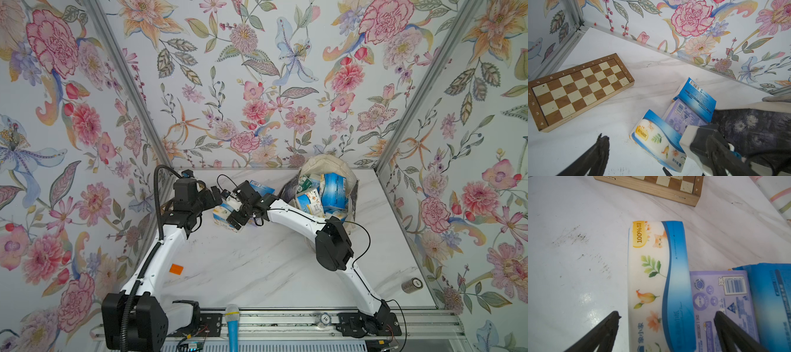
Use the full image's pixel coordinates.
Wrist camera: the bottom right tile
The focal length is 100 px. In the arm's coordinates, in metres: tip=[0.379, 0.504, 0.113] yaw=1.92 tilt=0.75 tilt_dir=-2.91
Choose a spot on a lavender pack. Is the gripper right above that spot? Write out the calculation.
Lavender pack: at (719, 299)
Spot straight below the gripper: (667, 317)
Gap right in the picture ~ 0.076 m
Gap up in the picture ~ 0.014 m
Picture right, in the arm's axes = (cos(yaw), sin(yaw)) = (cos(1.92), sin(1.92)) = (-0.342, 0.940)
Picture up, in the arm's axes = (-sin(yaw), cos(yaw)) = (-0.940, -0.342)
Move = gap right * picture right + gap up * picture up = 0.076 * (-0.342, 0.940) + 0.014 * (-0.940, -0.342) = (-0.039, 0.067) m
New position = tip + move = (0.379, 0.504) + (-0.039, 0.067) = (0.340, 0.571) m
Distance to move = sqrt((-0.039)**2 + 0.067**2) = 0.078 m
Lined up (within 0.02 m)? 0.078 >= 0.02, so no
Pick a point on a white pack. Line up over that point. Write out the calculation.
White pack: at (651, 276)
Spot straight below the gripper: (667, 317)
Gap right in the picture ~ -0.016 m
Gap up in the picture ~ 0.037 m
Picture right, in the arm's axes = (cos(yaw), sin(yaw)) = (cos(1.92), sin(1.92)) = (-0.342, 0.940)
Picture up, in the arm's axes = (-sin(yaw), cos(yaw)) = (-0.940, -0.342)
Move = gap right * picture right + gap up * picture up = -0.016 * (-0.342, 0.940) + 0.037 * (-0.940, -0.342) = (-0.029, -0.028) m
New position = tip + move = (0.379, 0.504) + (-0.029, -0.028) = (0.350, 0.476) m
Distance to move = sqrt((-0.029)**2 + (-0.028)**2) = 0.040 m
Lined up before moving (within 0.02 m)? 0.040 >= 0.02, so no
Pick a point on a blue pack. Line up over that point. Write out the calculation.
Blue pack: at (776, 299)
Spot straight below the gripper: (667, 317)
Gap right in the picture ~ 0.151 m
Gap up in the picture ~ 0.014 m
Picture right, in the arm's axes = (cos(yaw), sin(yaw)) = (cos(1.92), sin(1.92)) = (-0.342, 0.940)
Picture up, in the arm's axes = (-sin(yaw), cos(yaw)) = (-0.940, -0.342)
Move = gap right * picture right + gap up * picture up = 0.151 * (-0.342, 0.940) + 0.014 * (-0.940, -0.342) = (-0.065, 0.137) m
New position = tip + move = (0.379, 0.504) + (-0.065, 0.137) = (0.314, 0.641) m
Distance to move = sqrt((-0.065)**2 + 0.137**2) = 0.152 m
Lined up before moving (within 0.02 m)? 0.152 >= 0.02, so no
